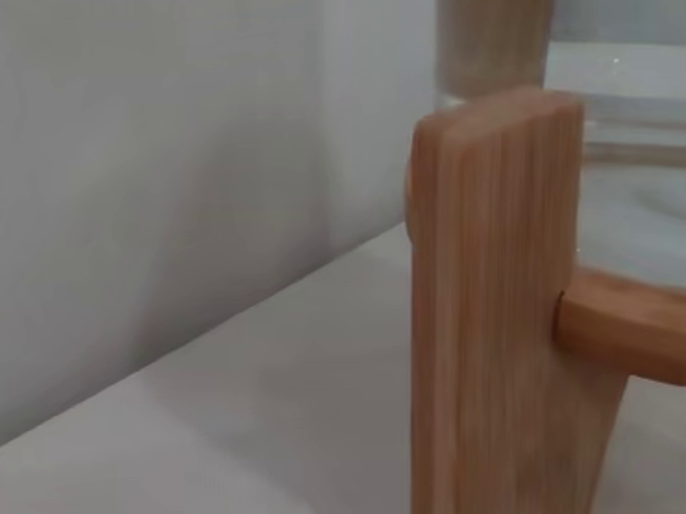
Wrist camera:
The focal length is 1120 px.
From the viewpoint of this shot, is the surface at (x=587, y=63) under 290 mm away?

Yes

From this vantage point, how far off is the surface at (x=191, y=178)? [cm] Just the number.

40.2

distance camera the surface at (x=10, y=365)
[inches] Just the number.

14.2

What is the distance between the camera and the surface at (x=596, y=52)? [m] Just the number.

0.222

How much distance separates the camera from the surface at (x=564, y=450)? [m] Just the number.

0.249

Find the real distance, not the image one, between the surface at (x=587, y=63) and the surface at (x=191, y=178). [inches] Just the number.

8.1

